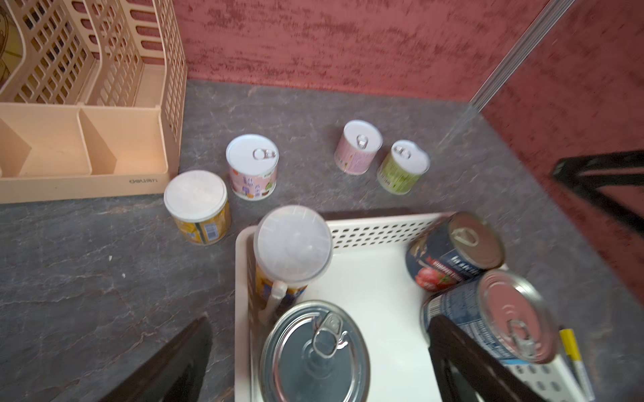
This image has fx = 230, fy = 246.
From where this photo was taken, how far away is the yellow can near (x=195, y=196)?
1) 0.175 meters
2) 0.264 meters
2)

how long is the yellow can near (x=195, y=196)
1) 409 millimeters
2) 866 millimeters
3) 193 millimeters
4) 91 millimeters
4)

